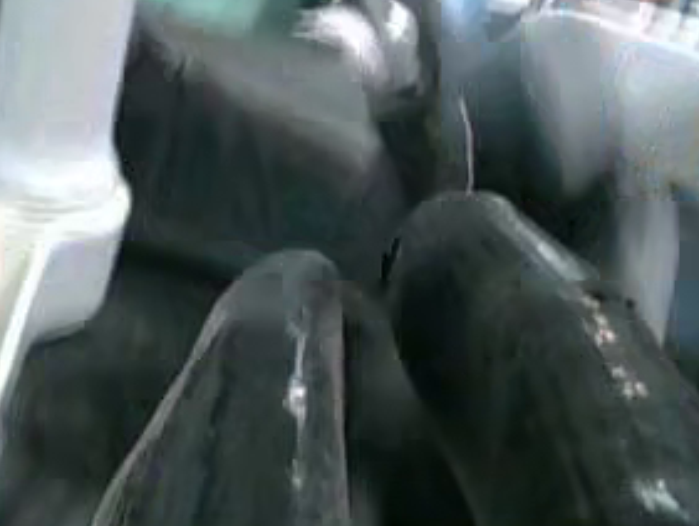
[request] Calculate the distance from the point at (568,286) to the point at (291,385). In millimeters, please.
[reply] About 23mm
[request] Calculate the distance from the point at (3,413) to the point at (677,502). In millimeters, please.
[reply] About 208mm
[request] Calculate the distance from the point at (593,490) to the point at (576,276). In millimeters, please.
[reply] About 22mm
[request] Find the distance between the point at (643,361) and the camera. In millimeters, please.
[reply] About 72mm
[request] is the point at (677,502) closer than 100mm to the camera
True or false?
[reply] True
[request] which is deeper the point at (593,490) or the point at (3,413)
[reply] The point at (3,413)
